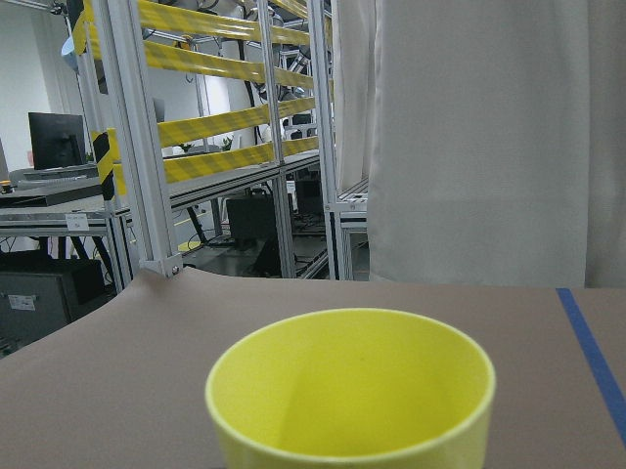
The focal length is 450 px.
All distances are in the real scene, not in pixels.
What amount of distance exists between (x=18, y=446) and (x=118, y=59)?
16.29 inches

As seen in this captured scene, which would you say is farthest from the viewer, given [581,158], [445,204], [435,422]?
[445,204]

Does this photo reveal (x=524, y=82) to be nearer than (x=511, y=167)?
Yes

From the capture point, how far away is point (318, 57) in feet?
3.005

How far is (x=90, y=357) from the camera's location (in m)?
0.395

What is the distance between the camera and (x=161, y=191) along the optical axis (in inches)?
22.19

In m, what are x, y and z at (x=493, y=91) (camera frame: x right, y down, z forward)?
(0.320, -0.258, 0.804)

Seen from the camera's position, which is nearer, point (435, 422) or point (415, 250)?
point (435, 422)

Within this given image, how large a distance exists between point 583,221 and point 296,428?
81.0 centimetres

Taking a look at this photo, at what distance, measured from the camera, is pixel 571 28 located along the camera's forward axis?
723 millimetres

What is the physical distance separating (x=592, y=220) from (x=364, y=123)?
55.8 cm

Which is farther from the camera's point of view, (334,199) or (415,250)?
(334,199)

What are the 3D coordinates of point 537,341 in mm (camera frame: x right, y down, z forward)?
(164, 77, 331)

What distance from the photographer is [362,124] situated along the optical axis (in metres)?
1.137

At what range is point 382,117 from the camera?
35.74 inches

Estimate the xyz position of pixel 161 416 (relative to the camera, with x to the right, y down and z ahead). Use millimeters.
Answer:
(-99, 118, 296)

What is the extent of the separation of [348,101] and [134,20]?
64.7 cm

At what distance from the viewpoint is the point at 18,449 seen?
0.278 meters

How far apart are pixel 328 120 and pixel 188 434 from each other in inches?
30.68

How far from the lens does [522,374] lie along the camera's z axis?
29.2 centimetres

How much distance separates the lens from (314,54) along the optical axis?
918 mm

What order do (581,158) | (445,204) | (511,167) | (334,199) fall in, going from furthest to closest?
(334,199) → (445,204) → (511,167) → (581,158)

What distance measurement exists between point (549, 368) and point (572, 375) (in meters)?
0.014
